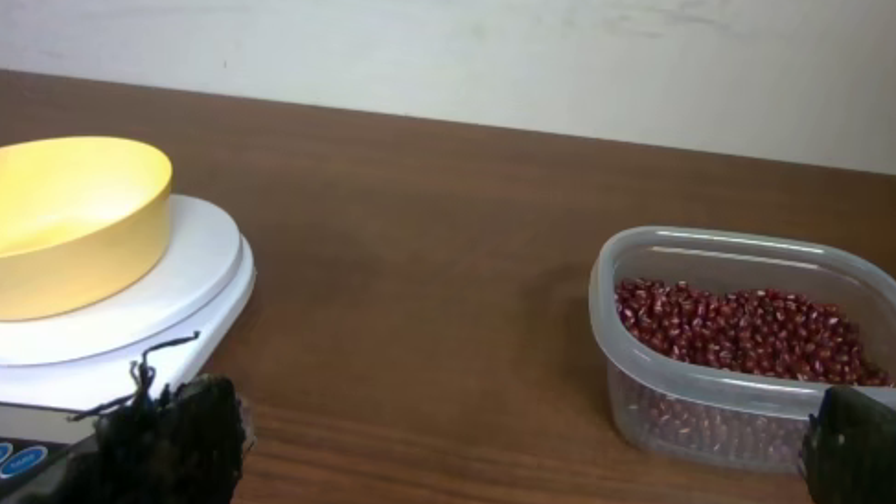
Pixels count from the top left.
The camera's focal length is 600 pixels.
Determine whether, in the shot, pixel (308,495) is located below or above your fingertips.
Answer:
Pixel (308,495) appears below the fingertips in the shot.
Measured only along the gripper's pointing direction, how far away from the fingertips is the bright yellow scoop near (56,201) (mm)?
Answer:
236 mm more.
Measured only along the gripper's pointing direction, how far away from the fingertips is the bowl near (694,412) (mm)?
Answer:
125 mm more.
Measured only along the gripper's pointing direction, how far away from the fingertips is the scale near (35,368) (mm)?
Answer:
142 mm more.
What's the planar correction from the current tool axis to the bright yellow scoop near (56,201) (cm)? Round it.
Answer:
The sideways and vertical offset from the gripper's axis to the bright yellow scoop near (56,201) is 28 cm to the left and 8 cm down.
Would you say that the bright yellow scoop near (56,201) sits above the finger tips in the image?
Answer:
Yes.
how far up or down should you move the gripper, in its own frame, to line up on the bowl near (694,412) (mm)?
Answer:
The gripper's vertical error to the bowl near (694,412), expressed in its own frame, is 125 mm down.
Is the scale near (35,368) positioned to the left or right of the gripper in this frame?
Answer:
The scale near (35,368)? left.
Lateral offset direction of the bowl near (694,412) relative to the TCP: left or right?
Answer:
Should be right.
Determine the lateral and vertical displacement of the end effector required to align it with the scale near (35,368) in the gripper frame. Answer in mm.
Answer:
The alignment correction needed for the scale near (35,368) in the end effector's frame is 231 mm to the left and 118 mm down.
